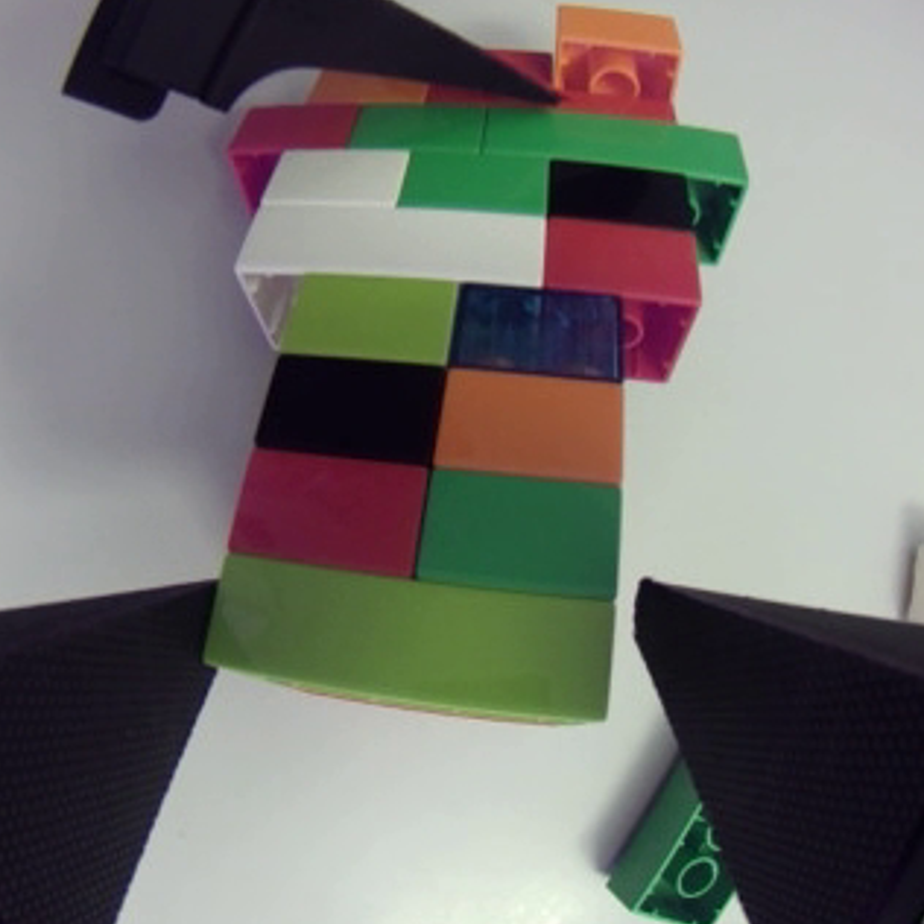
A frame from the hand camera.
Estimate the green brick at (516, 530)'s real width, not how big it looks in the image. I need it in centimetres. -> 1.8 centimetres
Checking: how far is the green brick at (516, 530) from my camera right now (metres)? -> 0.103 metres
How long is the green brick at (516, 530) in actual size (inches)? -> 1.2 inches
